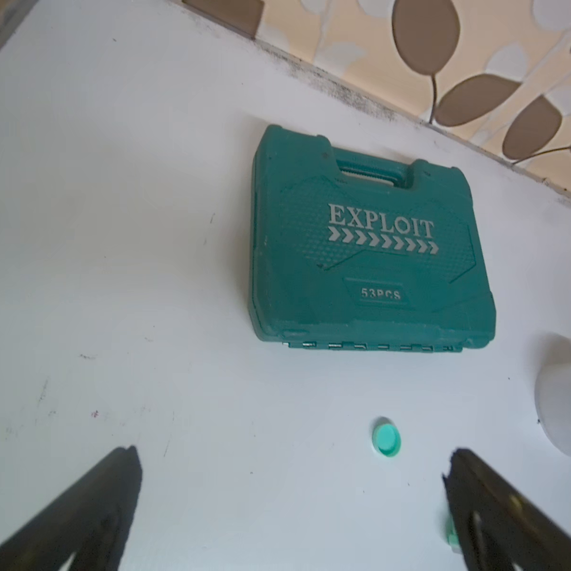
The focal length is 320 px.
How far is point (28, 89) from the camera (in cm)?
29.9
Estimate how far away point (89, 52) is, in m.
0.330
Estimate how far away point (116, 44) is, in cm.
34.3
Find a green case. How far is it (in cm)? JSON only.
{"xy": [369, 274], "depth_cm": 28.7}
